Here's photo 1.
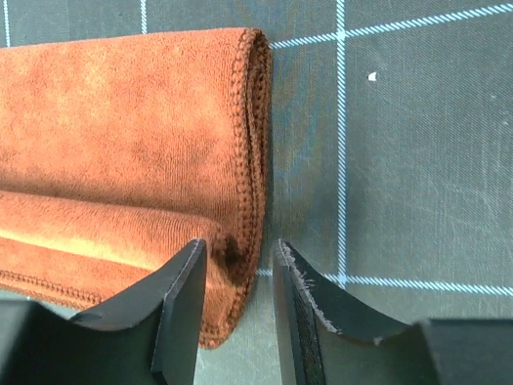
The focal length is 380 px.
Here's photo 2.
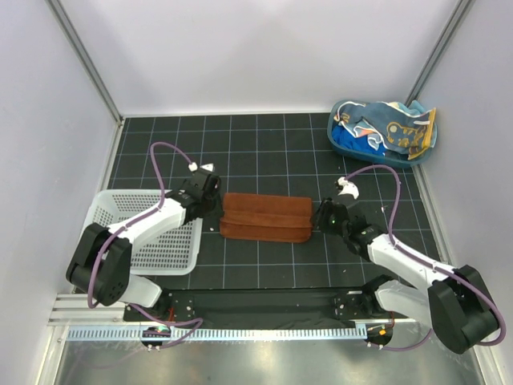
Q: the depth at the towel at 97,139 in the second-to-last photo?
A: 20.4cm
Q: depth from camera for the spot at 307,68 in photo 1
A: 17.6cm
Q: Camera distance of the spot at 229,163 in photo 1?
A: 17.5cm
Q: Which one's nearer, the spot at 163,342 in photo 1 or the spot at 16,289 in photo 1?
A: the spot at 163,342 in photo 1
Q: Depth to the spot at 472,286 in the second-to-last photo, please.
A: 15.6cm
